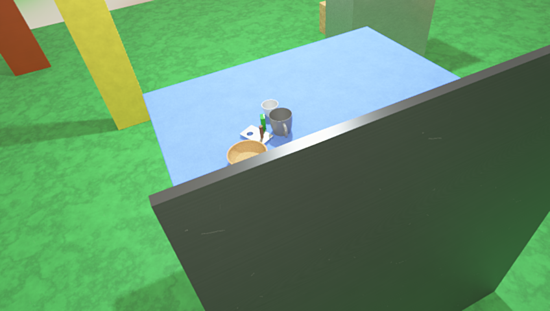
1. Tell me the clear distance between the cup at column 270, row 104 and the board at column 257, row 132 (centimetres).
6.8
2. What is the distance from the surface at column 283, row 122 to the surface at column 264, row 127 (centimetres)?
8.4
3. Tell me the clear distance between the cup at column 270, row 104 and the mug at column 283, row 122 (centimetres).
3.5
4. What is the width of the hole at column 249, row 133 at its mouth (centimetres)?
2.4
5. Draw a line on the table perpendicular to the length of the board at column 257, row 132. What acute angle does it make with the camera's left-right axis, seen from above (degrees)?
45
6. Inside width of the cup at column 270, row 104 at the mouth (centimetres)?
5.4
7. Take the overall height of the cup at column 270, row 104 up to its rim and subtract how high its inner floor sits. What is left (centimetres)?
3.4
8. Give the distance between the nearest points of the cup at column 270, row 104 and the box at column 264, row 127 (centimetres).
3.8
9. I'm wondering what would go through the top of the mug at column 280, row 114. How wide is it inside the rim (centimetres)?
7.2
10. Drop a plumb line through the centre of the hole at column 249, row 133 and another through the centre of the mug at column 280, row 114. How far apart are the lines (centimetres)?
10.5
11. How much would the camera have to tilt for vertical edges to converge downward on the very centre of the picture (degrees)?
48
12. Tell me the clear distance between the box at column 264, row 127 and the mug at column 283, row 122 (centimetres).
1.3
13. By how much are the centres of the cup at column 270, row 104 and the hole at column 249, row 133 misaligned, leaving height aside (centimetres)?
13.1
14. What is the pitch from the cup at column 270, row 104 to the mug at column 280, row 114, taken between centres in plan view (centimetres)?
10.0
